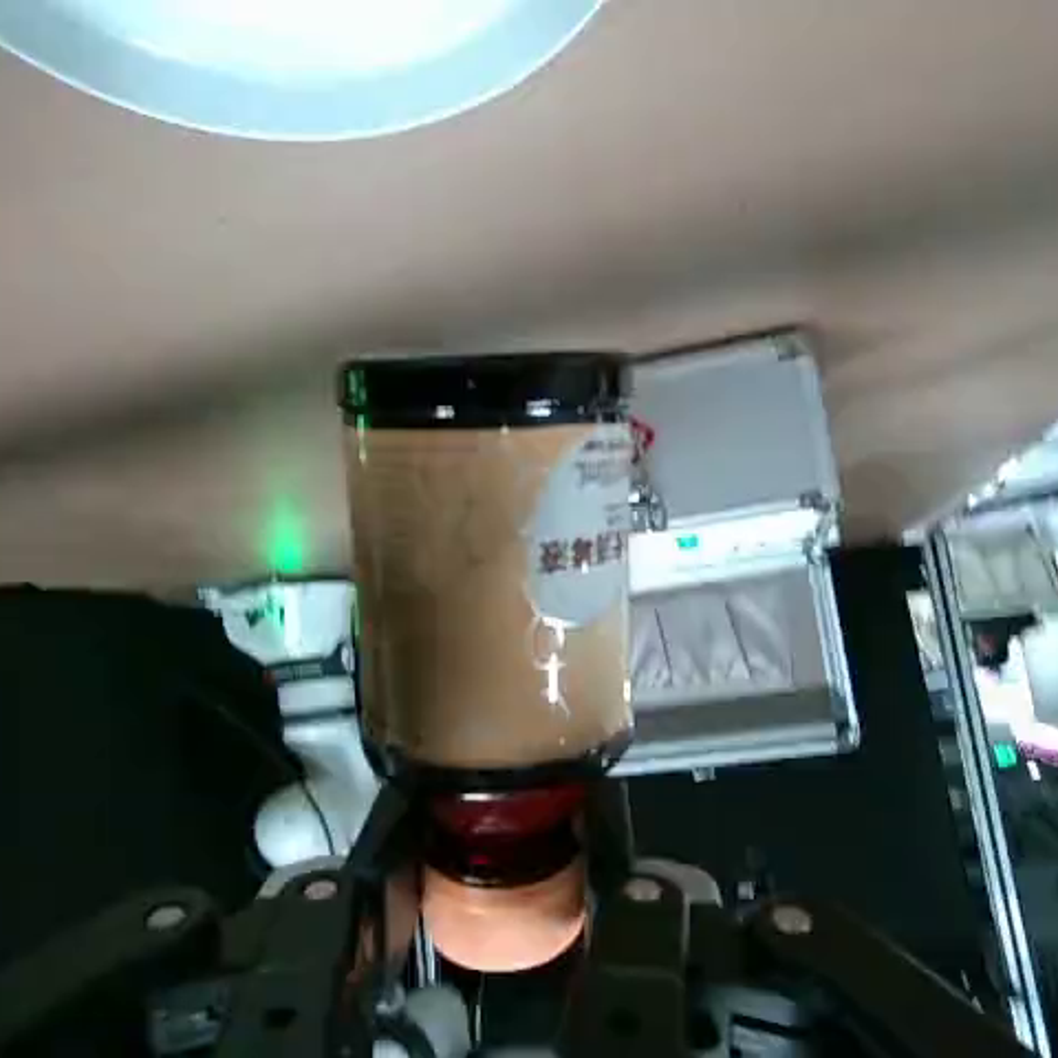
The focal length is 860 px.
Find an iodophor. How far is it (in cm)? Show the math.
Location: (492, 574)
Edge pixels: (484, 356), (507, 768)
Span in pixels = √((507 − 484)² + (768 − 356)²) = 413 px
Physical span ≈ 5.5 cm
Depth = focal length × physical span / span in pixels = 860 × 5.5 / 413 = 11.5 cm
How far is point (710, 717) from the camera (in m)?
0.716
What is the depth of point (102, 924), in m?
0.102
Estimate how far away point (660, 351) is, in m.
0.556
